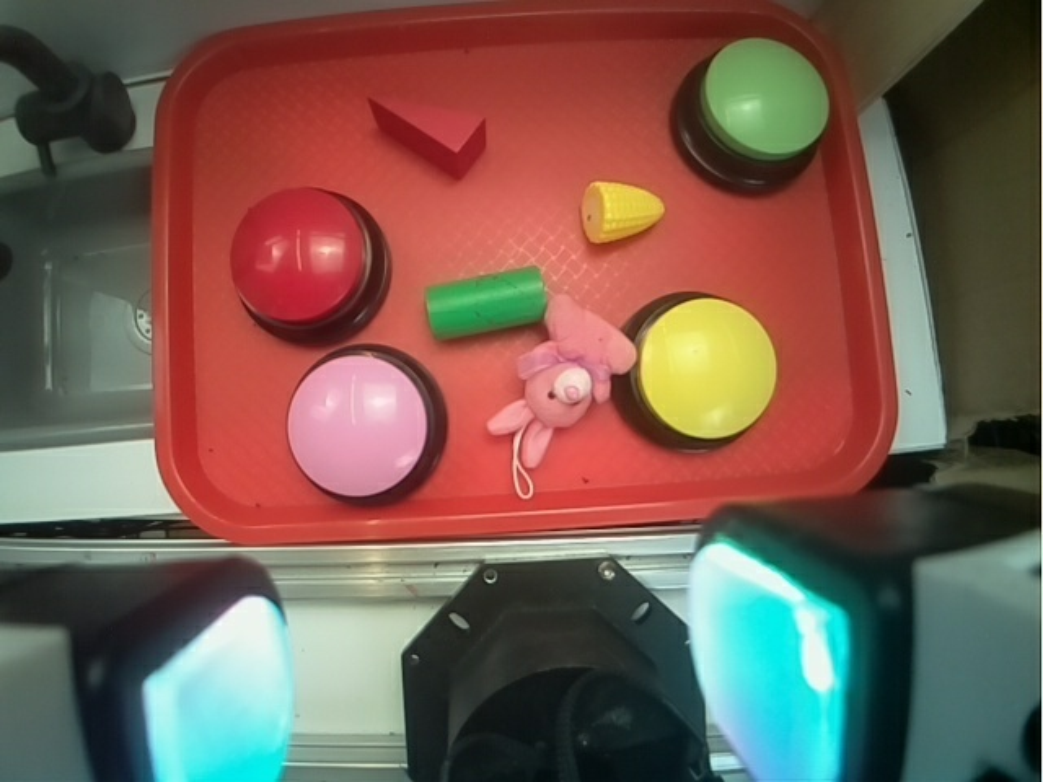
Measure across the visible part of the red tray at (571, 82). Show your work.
True span ≈ 41.7 cm
Edge pixels: (155, 295), (875, 240)
Span in pixels = √((875 − 155)² + (295 − 240)²) = 722 px
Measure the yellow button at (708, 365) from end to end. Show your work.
True span ≈ 7.3 cm
Edge pixels: (708, 298), (708, 439)
Span in pixels = 439 − 298 = 141 px
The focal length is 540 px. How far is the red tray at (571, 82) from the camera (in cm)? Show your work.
Distance = focal length × true span ÷ span in pixels = 540 × 41.7 ÷ 722 = 31.2 cm
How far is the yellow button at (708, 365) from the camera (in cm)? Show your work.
Distance = focal length × true span ÷ span in pixels = 540 × 7.3 ÷ 141 = 28.0 cm
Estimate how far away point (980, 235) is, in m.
0.287
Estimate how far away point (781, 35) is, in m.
0.318
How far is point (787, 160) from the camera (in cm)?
29.0
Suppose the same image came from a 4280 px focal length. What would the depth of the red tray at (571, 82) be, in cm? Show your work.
Distance = focal length × true span ÷ span in pixels = 4280 × 41.7 ÷ 722 = 247.2 cm
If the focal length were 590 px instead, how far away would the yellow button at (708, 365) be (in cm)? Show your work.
Distance = focal length × true span ÷ span in pixels = 590 × 7.3 ÷ 141 = 30.5 cm
